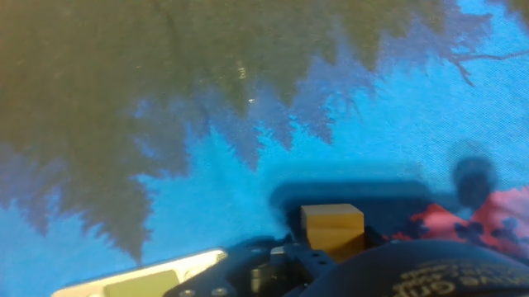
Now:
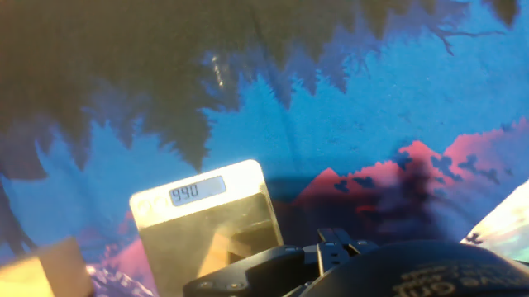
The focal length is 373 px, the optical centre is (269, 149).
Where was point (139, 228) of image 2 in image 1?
out of view
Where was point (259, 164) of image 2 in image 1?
[219, 247]
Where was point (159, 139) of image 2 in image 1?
[82, 220]
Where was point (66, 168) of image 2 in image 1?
out of view
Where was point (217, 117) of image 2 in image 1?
[160, 186]
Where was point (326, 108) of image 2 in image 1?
[305, 166]
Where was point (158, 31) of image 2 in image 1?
[74, 78]
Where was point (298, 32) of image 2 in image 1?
[262, 68]
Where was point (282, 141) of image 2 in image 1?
[248, 213]
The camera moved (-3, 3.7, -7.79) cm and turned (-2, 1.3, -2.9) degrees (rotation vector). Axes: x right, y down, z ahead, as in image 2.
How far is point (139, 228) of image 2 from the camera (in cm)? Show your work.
In image 1: out of view, so can't triangulate
Depth ≈ 29.9 cm
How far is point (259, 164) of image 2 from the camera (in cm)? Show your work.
In image 1: (219, 247)
Lens distortion: small
With the camera's turn undone = (219, 247) rotated by (2, -1.3, 2.9) degrees = (206, 231)
Parallax in y = 231 - 164 = 67 px
Pixels from centre = 231 - 149 = 82 px
Depth = (focal length × move down - pixels from centre × move ahead) / parallax = (373 × 3.7 - 82 × (-7.79)) / 67 = (1380.1 - (-638.78)) / 67 = 2018.88 / 67 = 30.1 cm
